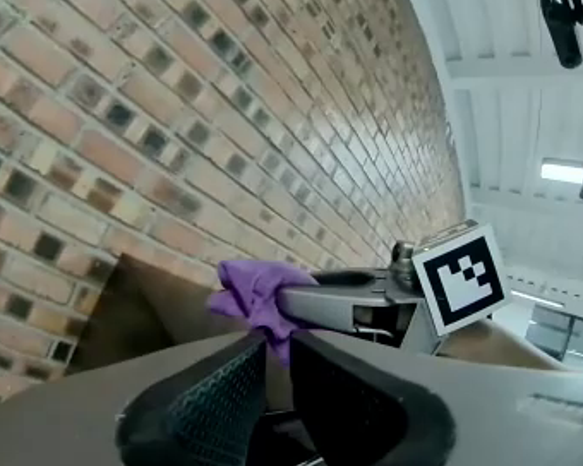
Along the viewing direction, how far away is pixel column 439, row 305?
17.5 centimetres
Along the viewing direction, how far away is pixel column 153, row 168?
40.6 centimetres
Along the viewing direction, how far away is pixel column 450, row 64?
144.8 centimetres
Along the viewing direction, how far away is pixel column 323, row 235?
79.4 centimetres
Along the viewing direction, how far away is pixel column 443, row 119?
138.9 centimetres
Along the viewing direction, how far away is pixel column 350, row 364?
8.4 centimetres
